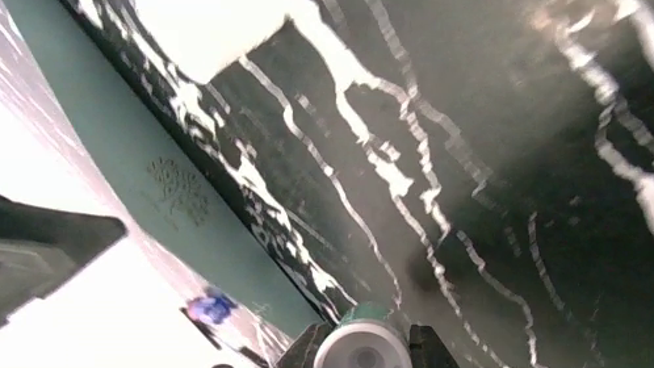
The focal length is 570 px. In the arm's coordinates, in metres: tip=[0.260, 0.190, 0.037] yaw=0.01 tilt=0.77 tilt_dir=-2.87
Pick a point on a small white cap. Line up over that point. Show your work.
Small white cap: pixel (363, 360)
Spot straight below the gripper: (429, 276)
Error right in the image ≈ 0.010 m (measured parallel to the ground, though from here the point appears left of the landing spot)
Error up in the image ≈ 0.023 m (measured parallel to the ground, though from here the point appears below the landing spot)
Image right, in the arm's axes = (cos(yaw), sin(yaw)) = (cos(0.01), sin(0.01)) = (1.000, 0.010)
Image up, in the arm's axes = (-sin(yaw), cos(yaw)) = (-0.010, 1.000)
Move = error right × image right + error up × image up = 0.010 × (1.000, 0.010) + 0.023 × (-0.010, 1.000) = (0.010, 0.023) m
Target = tip + move = (0.260, 0.190) + (0.010, 0.023) = (0.270, 0.213) m
Distance to move = √(0.010² + 0.023²) = 0.025 m
Lined up to begin with (within 0.02 m)? 0.025 ≥ 0.02, so no
